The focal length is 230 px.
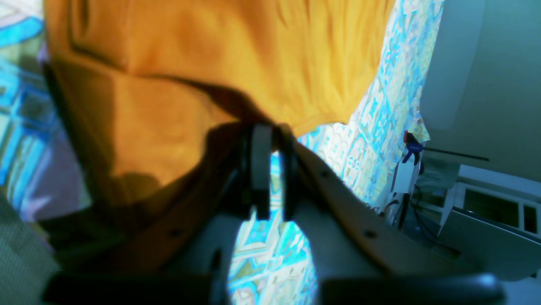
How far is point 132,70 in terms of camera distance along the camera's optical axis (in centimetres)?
7.9

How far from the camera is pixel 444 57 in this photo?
2.070 feet

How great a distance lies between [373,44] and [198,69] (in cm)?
22.6

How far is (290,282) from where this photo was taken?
0.26m

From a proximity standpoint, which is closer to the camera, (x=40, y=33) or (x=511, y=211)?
(x=40, y=33)

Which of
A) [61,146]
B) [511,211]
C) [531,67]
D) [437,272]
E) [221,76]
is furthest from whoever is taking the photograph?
[511,211]

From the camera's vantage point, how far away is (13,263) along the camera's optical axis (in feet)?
0.23

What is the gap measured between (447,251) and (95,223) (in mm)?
1425

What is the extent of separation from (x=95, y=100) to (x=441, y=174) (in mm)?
2724

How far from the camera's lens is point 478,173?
9.011 ft

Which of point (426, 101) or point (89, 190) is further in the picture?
point (426, 101)

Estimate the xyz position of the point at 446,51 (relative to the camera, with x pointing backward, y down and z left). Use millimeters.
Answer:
(-623, -277, -481)

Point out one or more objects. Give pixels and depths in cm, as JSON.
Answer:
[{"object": "T-shirt", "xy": [236, 64], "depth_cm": 9.9}, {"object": "clamp", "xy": [412, 148], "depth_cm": 67.5}]

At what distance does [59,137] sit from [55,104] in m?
0.01

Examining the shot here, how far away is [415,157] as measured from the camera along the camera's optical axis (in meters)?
0.70

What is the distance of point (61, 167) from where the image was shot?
0.239 feet

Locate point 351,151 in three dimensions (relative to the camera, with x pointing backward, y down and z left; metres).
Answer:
(-0.308, -0.003, -0.108)

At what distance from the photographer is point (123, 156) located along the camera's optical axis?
3.20 inches
